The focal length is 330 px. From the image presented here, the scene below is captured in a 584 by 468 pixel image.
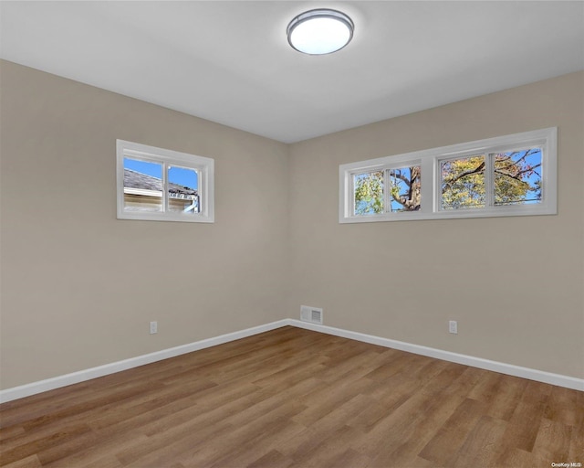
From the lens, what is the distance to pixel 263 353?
3.76 m

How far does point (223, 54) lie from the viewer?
8.50ft

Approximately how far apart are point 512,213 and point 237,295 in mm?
3220

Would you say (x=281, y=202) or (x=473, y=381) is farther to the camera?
(x=281, y=202)

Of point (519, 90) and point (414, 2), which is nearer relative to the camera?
point (414, 2)

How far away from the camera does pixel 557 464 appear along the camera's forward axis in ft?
6.12

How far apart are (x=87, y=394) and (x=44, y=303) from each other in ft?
2.79

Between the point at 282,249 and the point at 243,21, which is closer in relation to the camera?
the point at 243,21

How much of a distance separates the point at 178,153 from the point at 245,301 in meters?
2.06

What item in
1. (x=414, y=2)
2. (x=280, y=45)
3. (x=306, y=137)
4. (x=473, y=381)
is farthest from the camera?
(x=306, y=137)

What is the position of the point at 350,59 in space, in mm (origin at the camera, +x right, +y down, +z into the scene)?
(479, -1414, 2682)

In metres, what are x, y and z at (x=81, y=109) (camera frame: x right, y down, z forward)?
(-1.94, -1.15, 3.04)

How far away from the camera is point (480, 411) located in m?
2.44

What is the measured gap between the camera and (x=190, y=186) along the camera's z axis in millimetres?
4016

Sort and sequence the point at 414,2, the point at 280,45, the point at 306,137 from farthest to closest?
the point at 306,137
the point at 280,45
the point at 414,2

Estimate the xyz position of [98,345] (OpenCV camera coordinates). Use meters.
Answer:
(-1.83, 1.05, 3.11)

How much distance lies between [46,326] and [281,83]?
2985mm

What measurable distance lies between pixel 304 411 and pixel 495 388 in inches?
66.7

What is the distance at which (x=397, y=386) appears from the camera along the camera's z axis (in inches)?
114

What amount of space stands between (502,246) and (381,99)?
190 centimetres

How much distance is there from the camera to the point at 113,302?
3217 mm

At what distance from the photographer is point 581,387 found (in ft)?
9.09

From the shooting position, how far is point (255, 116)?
13.0ft
